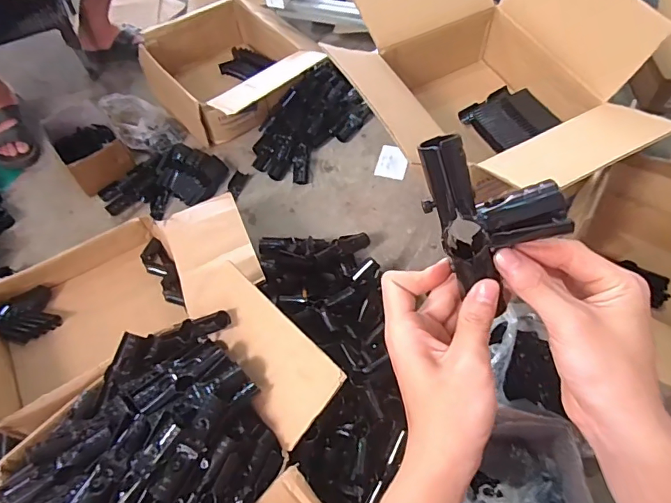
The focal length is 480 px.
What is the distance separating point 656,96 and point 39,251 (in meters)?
1.413

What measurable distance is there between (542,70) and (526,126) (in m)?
0.117

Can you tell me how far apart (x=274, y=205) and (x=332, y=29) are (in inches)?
24.02

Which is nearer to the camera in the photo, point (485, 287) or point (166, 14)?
point (485, 287)

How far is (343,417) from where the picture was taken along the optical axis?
734mm

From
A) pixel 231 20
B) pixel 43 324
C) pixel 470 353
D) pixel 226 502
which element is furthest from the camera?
pixel 231 20

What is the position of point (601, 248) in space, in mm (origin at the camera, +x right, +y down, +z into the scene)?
(514, -5, 924)

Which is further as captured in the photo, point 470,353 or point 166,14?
point 166,14

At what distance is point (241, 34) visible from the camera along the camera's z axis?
1.320m

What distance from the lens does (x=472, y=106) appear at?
96.0 centimetres

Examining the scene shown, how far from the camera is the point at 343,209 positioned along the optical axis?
3.396 ft

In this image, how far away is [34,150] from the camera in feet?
3.893

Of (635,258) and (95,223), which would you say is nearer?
(635,258)

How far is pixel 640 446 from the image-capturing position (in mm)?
283

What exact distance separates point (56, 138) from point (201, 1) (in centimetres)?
65.3

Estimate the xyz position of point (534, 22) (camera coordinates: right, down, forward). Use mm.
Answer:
(370, -426, 889)

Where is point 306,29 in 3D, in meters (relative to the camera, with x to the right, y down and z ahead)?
(-0.084, -0.634, 1.370)

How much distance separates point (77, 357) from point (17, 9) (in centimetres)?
81.7

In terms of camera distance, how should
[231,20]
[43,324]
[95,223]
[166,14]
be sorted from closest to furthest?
[43,324]
[95,223]
[231,20]
[166,14]

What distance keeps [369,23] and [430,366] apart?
766mm

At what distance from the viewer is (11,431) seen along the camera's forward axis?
72.8 cm

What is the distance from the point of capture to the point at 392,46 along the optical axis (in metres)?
0.894

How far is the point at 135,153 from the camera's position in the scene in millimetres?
1123
